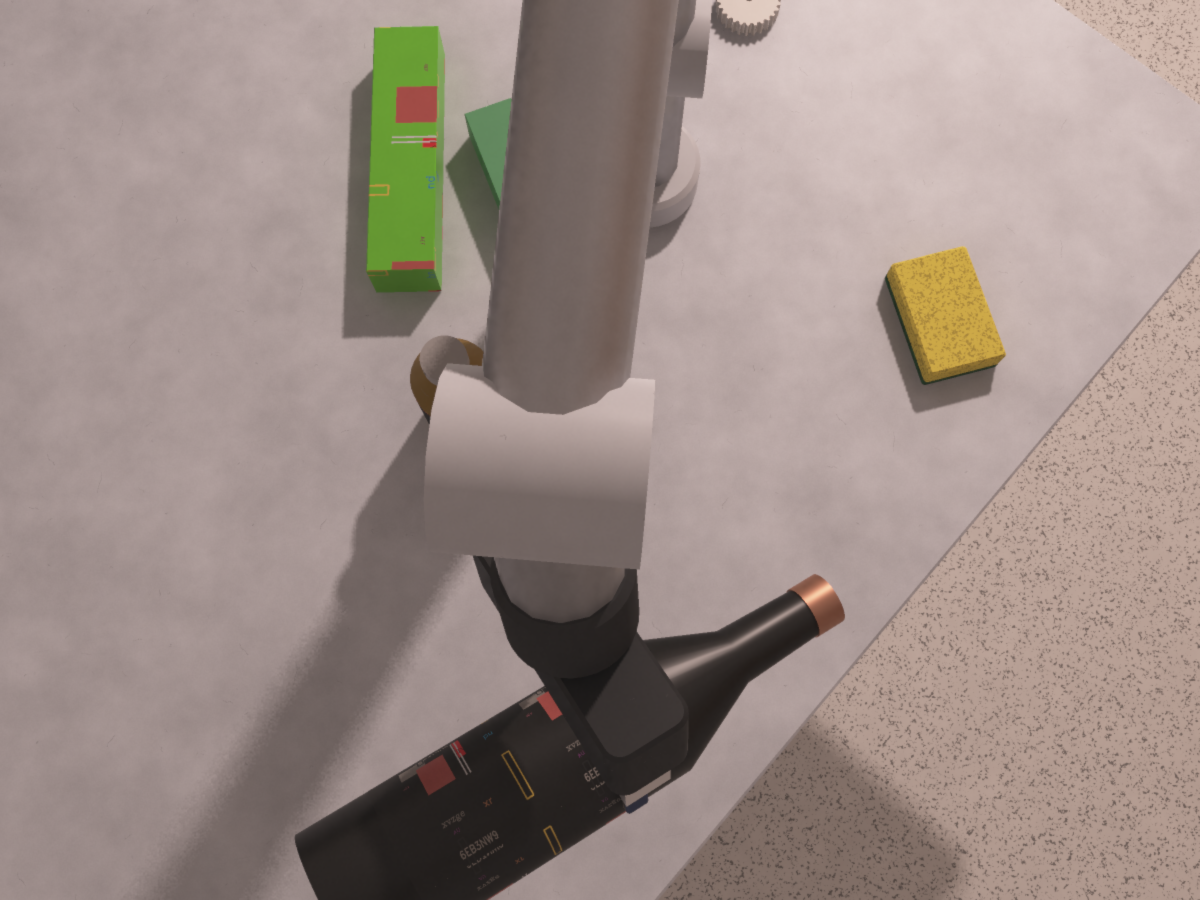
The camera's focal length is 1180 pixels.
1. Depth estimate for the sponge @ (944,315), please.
84.8 centimeters or so.
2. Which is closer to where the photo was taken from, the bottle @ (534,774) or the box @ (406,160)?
The bottle is closest.
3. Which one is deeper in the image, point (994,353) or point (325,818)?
I'd go with point (994,353).
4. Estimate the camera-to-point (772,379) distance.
Close to 86.2 centimeters.
